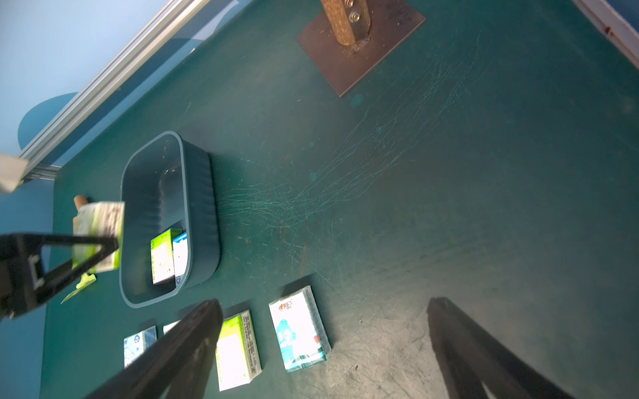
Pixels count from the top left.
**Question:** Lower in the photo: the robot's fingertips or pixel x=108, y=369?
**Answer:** pixel x=108, y=369

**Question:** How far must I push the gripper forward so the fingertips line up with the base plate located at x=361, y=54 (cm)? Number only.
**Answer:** 31.3

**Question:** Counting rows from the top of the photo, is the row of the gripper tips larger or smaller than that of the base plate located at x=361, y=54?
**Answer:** larger

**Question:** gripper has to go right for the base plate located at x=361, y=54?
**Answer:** yes

